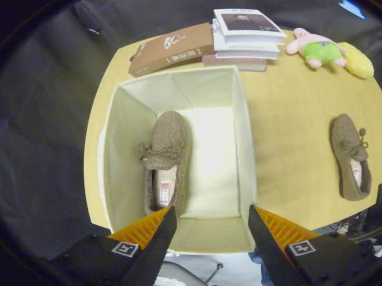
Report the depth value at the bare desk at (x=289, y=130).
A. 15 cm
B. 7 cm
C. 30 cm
C. 30 cm
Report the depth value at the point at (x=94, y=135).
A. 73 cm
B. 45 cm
B. 45 cm
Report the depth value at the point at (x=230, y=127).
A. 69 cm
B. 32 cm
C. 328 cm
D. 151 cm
B. 32 cm
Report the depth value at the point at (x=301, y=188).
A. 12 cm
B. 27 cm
B. 27 cm
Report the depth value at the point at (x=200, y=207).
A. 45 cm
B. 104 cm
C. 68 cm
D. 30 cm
D. 30 cm
